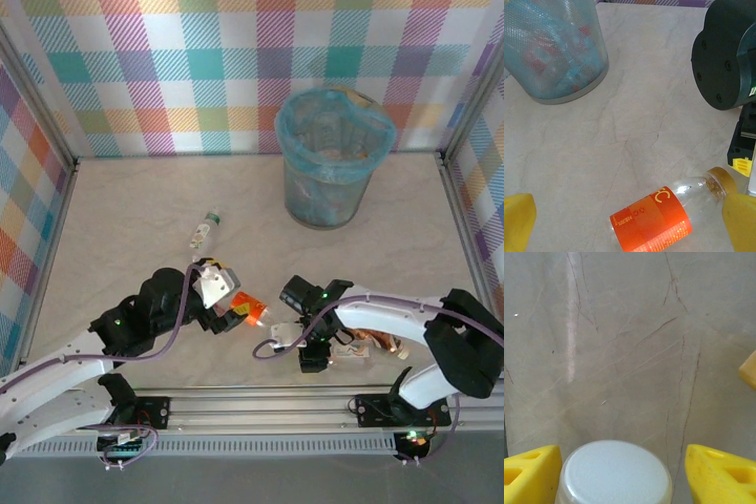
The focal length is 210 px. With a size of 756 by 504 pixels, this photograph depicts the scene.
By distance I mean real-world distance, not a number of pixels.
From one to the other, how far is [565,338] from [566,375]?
1.7 cm

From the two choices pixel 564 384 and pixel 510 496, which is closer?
pixel 510 496

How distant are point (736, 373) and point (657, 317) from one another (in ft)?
0.135

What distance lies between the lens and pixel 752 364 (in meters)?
0.065

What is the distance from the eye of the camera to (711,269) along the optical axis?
0.265ft

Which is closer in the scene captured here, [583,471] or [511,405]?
[583,471]

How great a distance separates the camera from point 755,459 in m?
0.098

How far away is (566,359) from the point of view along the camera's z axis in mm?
95

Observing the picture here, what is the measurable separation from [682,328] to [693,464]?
0.056 meters

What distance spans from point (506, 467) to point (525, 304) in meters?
0.068

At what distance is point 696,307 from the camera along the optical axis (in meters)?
0.085

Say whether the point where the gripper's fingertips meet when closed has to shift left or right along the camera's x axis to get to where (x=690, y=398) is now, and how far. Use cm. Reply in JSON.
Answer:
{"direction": "right", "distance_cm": 3.0}

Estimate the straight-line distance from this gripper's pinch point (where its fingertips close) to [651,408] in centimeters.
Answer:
2.5

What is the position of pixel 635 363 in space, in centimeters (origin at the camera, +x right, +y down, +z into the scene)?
(0.2, -0.6, 9.2)

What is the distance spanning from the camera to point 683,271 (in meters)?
0.082

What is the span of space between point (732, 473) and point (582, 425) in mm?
67

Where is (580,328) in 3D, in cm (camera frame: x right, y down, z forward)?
(-2.2, -2.2, 9.1)

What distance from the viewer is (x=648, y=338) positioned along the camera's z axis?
0.089m

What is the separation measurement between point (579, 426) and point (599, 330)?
49 mm

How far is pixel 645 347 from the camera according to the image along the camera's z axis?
9.0 centimetres

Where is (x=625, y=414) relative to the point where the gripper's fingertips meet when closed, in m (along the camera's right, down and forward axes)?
(0.001, -0.018, 0.006)

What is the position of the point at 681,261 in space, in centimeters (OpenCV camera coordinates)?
(2.0, -4.5, 8.1)

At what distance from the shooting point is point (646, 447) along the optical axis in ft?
0.334

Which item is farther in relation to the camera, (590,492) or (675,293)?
(675,293)
